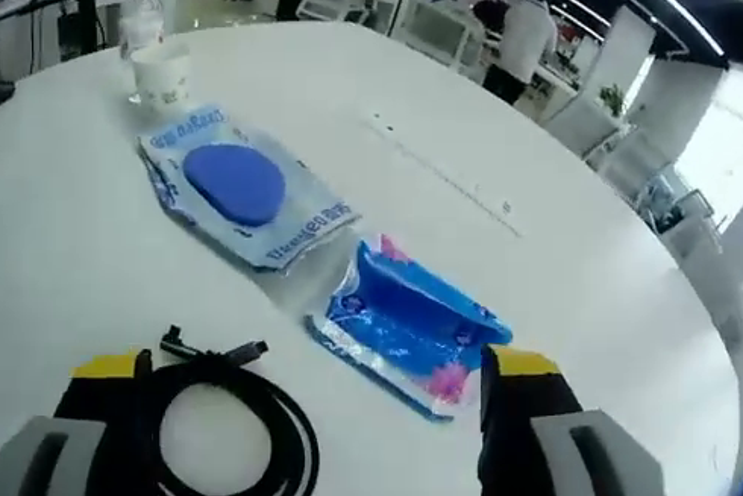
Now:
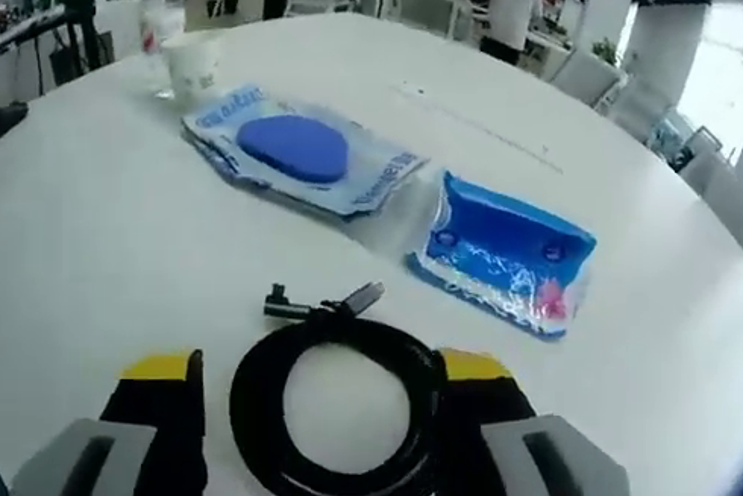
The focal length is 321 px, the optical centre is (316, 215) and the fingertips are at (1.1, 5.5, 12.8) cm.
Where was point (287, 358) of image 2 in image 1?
[170, 392]
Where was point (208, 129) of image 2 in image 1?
[160, 150]
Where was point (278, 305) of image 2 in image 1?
[172, 344]
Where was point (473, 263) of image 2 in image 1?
[374, 333]
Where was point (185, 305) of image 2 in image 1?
[104, 327]
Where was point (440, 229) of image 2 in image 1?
[347, 295]
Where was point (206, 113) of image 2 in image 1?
[163, 131]
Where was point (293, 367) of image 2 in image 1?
[174, 400]
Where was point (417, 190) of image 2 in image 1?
[337, 249]
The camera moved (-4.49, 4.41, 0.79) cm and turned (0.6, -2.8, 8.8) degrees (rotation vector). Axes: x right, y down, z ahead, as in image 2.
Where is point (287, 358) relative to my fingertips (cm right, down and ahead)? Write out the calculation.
Match in image 1: (170, 392)
Lens distortion: too large to triangulate
Depth by eye ≈ 14.3 cm
Right of the camera ≈ -1.4 cm
Down from the camera ≈ 6.9 cm
From the fingertips = (right, down, depth) − fingertips = (-1.4, 6.9, 14.3) − (1.1, 5.5, 12.8) = (-2.5, 1.4, 1.5) cm
Between the fingers? no
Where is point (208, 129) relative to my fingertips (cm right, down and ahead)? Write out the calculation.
Match in image 1: (160, 150)
Lens distortion: large, but it mostly cancels out here
With the camera's turn undone = (160, 150) rotated by (-0.6, 2.8, -8.8) degrees = (172, 178)
Parallax in y = 178 − 129 = 49 px
Pixels from centre = 178 − 215 = -37 px
Depth = (focal length × move down − pixels from centre × move ahead) / parallax = (321 × 4.41 − (-37) × 0.79) / 49 = (1415.61 − (-29.23)) / 49 = 1444.84 / 49 = 29.5 cm
Right of the camera ≈ -10.6 cm
Down from the camera ≈ -8.5 cm
From the fingertips = (right, down, depth) − fingertips = (-10.6, -8.5, 29.5) − (1.1, 5.5, 12.8) = (-11.7, -14.0, 16.7) cm
Between the fingers? no
